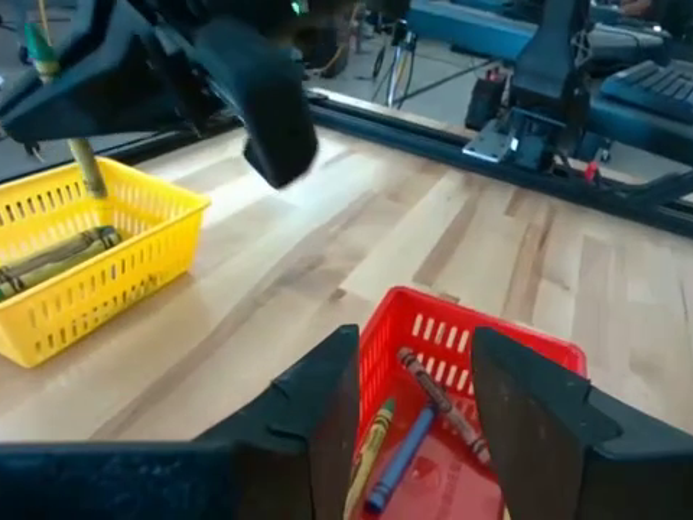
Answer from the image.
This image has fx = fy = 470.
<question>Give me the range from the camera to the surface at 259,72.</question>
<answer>6.4 in.</answer>
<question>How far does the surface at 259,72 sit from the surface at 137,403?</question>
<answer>7.4 in.</answer>
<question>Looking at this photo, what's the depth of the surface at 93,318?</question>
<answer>11.4 in.</answer>
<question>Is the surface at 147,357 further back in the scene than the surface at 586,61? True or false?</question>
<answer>False.</answer>
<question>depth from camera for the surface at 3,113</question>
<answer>8.1 in.</answer>
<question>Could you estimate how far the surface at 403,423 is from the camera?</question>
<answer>10.2 in.</answer>
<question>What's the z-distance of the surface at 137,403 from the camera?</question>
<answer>10.1 in.</answer>
